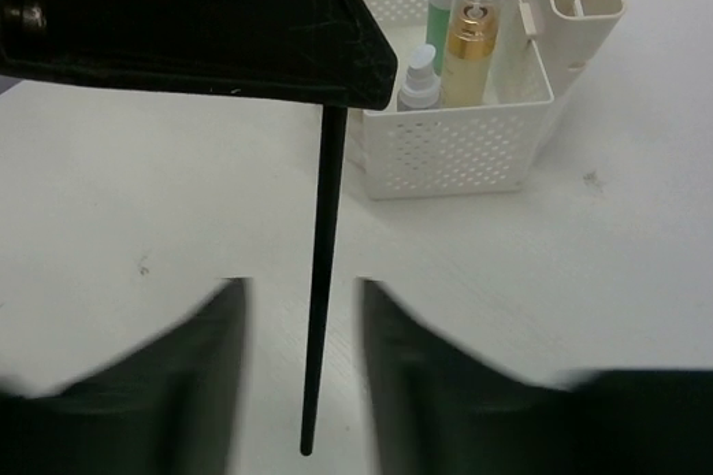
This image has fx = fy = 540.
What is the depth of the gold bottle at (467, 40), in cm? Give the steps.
True size ≈ 3.3 cm
Edge pixels: (448, 37), (494, 45)
Size in pixels = √((494 − 448)² + (45 − 37)²) = 47 px
Distance = focal length × true size / size in pixels = 540 × 3.3 / 47 = 37.9 cm
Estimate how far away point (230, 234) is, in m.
0.430
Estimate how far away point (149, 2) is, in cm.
9.2
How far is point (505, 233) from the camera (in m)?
0.400
